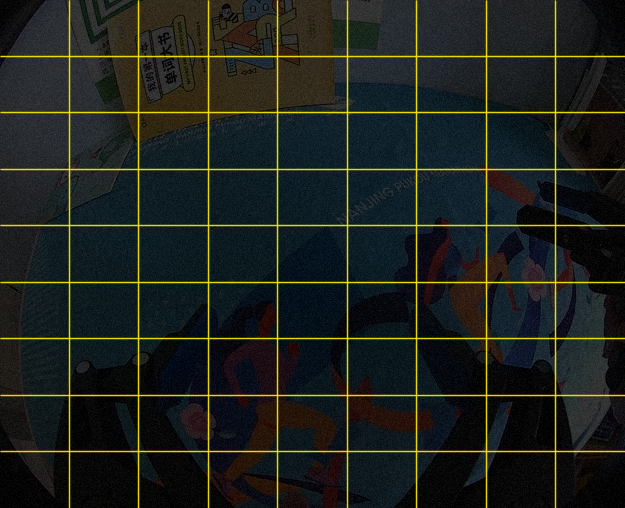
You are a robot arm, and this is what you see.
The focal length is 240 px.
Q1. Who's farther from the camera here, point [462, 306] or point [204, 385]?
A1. point [462, 306]

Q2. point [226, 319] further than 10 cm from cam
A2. yes

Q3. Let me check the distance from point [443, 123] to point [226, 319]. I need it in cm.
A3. 39.2 cm

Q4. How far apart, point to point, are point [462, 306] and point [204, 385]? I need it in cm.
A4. 22.3 cm

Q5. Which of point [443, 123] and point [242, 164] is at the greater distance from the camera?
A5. point [443, 123]

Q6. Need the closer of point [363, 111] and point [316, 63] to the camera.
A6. point [316, 63]

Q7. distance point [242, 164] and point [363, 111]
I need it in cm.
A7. 19.2 cm

